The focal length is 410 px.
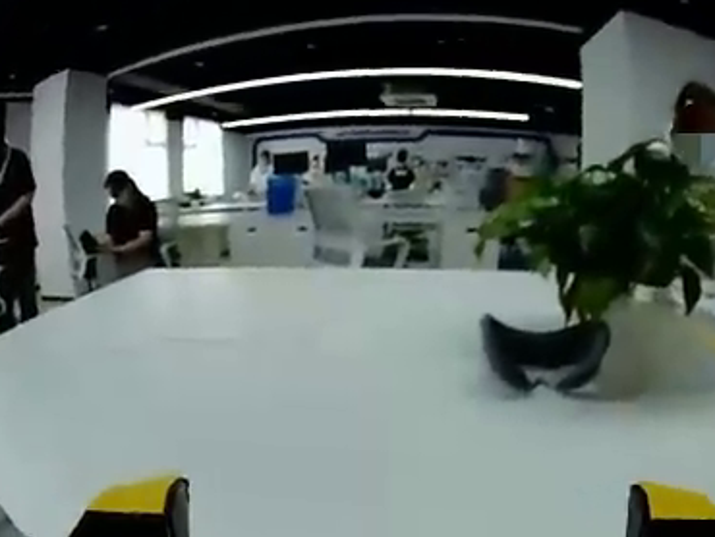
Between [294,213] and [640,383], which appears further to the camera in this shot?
[294,213]

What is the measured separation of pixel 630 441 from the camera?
1.081 feet

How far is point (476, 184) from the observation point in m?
3.385

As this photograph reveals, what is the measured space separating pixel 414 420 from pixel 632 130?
2.801 meters

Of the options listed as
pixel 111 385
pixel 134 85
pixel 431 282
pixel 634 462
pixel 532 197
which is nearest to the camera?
pixel 634 462

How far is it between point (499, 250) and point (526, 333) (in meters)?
2.238

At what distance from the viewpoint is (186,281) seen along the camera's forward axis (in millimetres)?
1105

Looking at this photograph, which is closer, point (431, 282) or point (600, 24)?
point (431, 282)

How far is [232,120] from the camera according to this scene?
16.173 feet

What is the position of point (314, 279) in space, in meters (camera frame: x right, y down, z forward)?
(-0.114, 0.028, 1.067)

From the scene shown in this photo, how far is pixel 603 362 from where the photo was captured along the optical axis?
439mm

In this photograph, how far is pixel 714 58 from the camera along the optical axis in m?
1.861

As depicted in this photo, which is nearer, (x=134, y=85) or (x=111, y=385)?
(x=111, y=385)

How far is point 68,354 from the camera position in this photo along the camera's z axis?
0.593m

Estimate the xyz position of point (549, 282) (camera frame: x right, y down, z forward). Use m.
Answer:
(0.496, 0.034, 0.970)

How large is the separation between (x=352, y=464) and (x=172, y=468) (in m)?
0.181

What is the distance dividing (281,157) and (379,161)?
1.218 meters

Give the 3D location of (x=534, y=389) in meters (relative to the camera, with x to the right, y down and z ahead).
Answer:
(0.222, 0.153, 0.464)

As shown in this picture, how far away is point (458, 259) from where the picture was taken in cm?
271.0

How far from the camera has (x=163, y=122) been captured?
4.740m

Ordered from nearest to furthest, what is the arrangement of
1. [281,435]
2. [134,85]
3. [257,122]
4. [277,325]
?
[281,435]
[277,325]
[134,85]
[257,122]

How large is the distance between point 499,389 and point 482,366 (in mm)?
71

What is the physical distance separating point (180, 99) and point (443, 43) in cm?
314.6
